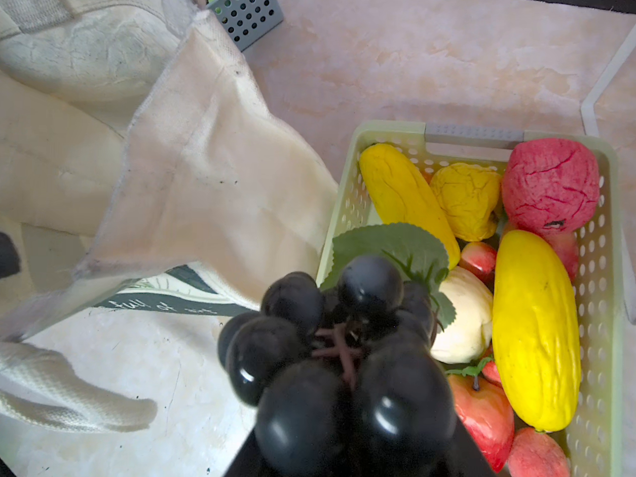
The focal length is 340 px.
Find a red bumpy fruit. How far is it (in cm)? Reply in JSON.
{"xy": [549, 186], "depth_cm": 23.4}
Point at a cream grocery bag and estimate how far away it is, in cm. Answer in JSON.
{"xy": [41, 136], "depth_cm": 30.4}
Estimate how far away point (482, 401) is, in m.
0.25
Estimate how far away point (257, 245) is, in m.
0.23
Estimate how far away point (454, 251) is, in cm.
27.0
